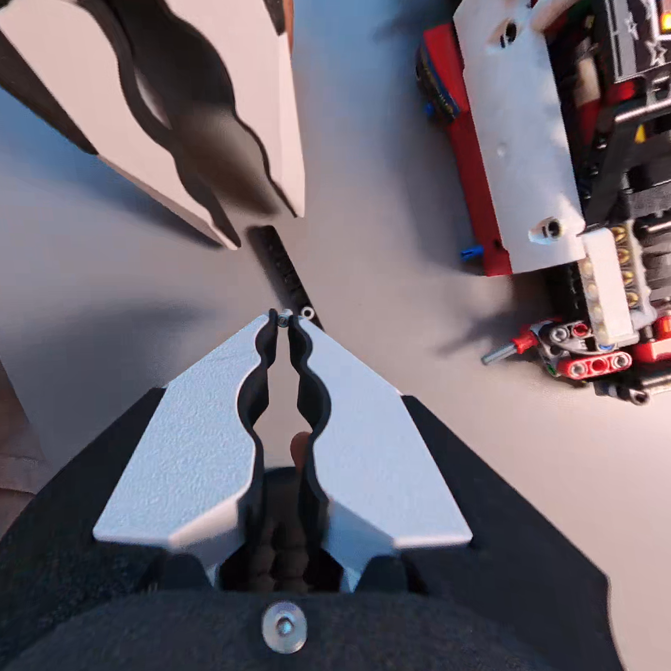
1. Compare the depth of pixel 546,196 and the beam located at 277,265; which is closer to the camera?
Pixel 546,196.
2. Report the depth value at pixel 506,542.
66 mm.
3. If you measured straight from the beam located at 277,265 to pixel 353,268 with a ruler, what would you get?
35 mm.
4. What's the camera-distance offset of pixel 353,268 beyond pixel 154,145?
56 mm.
5. the depth at pixel 278,267?
183 mm.
